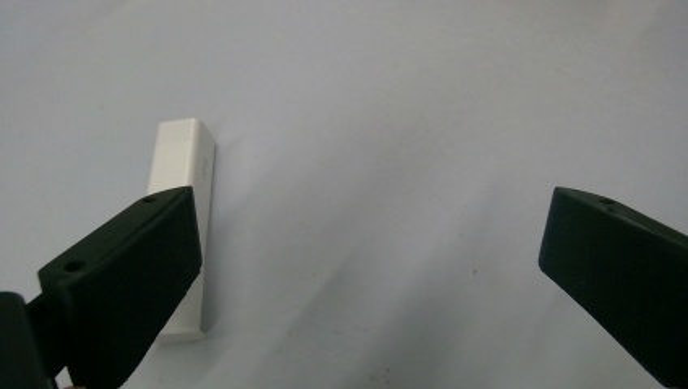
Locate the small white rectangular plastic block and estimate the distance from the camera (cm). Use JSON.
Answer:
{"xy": [172, 161], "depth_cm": 14.6}

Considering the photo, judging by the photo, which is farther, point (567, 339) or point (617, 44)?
point (617, 44)

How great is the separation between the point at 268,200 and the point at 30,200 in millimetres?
118

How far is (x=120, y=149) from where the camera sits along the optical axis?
17.6 centimetres

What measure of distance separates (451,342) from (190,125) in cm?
13.7

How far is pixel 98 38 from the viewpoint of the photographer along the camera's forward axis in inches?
8.32

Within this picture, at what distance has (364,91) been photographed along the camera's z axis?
17.7cm

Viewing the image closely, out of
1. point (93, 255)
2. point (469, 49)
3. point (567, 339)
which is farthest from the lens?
point (469, 49)

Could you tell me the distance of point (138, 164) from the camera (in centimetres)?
17.1

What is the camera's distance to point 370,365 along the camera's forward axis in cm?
12.7

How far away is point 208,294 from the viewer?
14.3cm

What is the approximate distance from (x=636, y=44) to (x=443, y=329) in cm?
17.1

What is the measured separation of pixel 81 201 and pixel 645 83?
0.272 m

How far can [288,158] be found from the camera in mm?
165

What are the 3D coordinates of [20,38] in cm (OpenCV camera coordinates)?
(-20.0, -9.7, 21.7)

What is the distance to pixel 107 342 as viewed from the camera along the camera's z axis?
61mm

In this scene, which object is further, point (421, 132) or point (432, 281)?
point (421, 132)

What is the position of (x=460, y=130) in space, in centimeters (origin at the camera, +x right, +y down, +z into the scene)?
(5.4, -3.0, 16.3)
